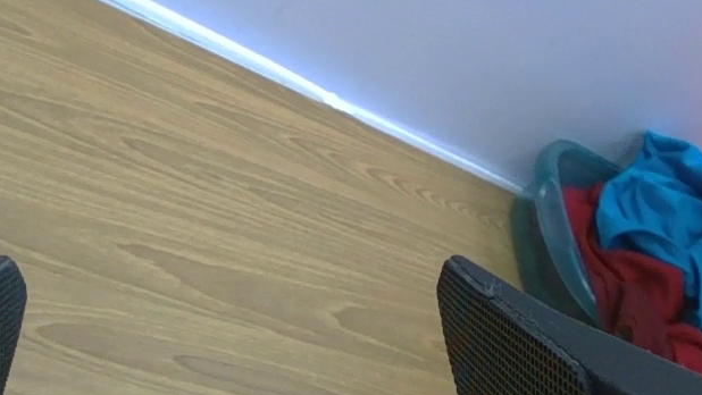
From the camera, how far is the surface at (662,68), in m? Roughly is fine.
Answer: Somewhere near 0.79 meters.
How far away does the surface at (63,206) sit from the point where this was shot, in m? Roughly is fine.
Answer: 0.49 meters from the camera.
Can you estimate how far the surface at (365,48) is from the surface at (631,225), in m? Roughly is fine.
Answer: My estimate is 0.31 meters.
What's the range from the camera to the surface at (113,240), in m? Roughly is fine.
Answer: The depth is 0.50 meters.
What's the distance to the surface at (631,225) from the camera position, in m? Roughly is fine.
Answer: About 0.76 meters from the camera.
Is the surface at (442,0) farther from the camera than the surface at (533,209)?
Answer: No
Give the depth of the surface at (365,48) relative to the camera. [m] Roughly is fine.
Answer: Roughly 0.73 meters.
